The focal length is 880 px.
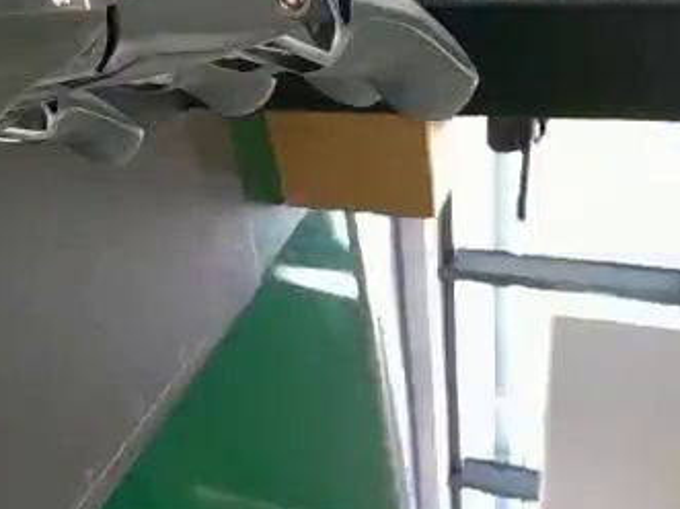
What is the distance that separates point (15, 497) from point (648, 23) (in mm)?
318

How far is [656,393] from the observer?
268.5 centimetres

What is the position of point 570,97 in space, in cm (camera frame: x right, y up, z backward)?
(9.3, 6.4, -37.8)

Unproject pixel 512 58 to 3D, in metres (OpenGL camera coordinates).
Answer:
(0.069, 0.080, -0.377)

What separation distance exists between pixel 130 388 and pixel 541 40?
254mm

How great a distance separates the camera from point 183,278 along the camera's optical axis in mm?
491

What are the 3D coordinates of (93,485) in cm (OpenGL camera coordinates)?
(-12.0, -11.2, -41.1)

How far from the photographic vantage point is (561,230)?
2.899 meters

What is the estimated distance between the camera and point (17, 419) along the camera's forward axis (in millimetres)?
357

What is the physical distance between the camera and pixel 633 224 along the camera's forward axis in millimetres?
2778

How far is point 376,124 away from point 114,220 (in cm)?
22.0

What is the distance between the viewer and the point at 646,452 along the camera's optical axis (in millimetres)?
2783

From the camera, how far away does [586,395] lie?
2.784 meters

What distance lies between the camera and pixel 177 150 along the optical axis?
474 mm

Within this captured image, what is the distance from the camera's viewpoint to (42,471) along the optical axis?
1.225ft
